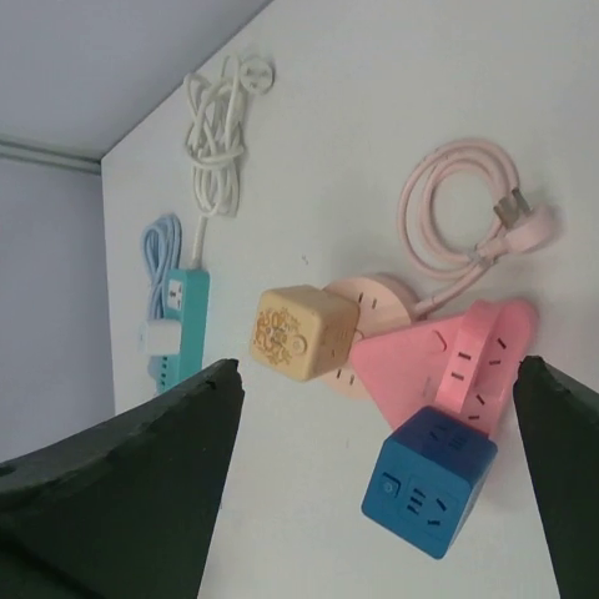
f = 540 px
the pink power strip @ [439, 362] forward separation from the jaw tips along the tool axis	5 inches
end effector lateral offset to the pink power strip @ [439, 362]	Right 2 inches
